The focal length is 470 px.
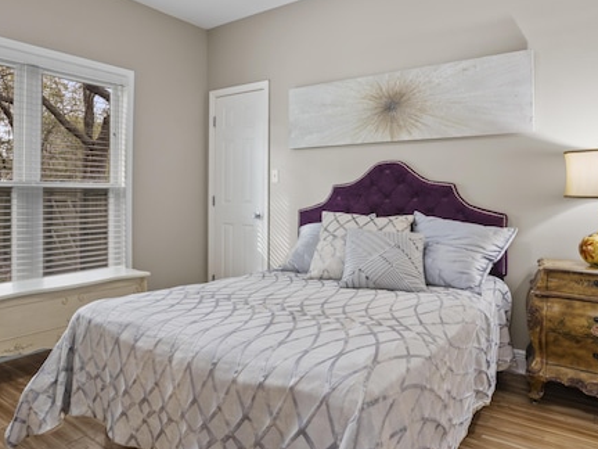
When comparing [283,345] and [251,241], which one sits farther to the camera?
[251,241]

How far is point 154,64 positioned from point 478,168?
2842 mm

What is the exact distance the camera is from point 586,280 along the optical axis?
250 centimetres

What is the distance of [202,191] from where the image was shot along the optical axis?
15.0ft

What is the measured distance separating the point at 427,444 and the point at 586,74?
7.82ft

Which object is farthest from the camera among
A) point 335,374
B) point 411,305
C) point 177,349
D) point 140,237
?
point 140,237

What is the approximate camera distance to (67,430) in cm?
224

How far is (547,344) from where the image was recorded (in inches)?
102

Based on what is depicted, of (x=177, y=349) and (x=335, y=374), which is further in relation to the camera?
(x=177, y=349)

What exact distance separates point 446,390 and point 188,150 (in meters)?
3.35

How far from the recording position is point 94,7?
3.54 metres

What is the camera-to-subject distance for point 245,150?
432 centimetres

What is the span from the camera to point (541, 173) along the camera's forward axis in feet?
9.74

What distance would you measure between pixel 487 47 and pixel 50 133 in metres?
3.15

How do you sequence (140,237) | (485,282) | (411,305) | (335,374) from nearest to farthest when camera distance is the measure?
(335,374)
(411,305)
(485,282)
(140,237)

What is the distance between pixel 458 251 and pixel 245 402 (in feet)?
5.68

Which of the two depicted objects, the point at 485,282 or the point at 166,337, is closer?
the point at 166,337

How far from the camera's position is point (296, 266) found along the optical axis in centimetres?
324

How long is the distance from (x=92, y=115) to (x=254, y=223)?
5.41 ft

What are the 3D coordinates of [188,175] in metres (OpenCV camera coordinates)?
(-1.07, -0.48, 4.43)

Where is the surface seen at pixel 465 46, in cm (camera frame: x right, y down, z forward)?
(114, -122, 320)

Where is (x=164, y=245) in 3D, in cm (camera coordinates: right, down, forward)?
(-124, 19, 422)

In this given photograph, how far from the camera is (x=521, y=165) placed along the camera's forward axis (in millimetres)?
3034
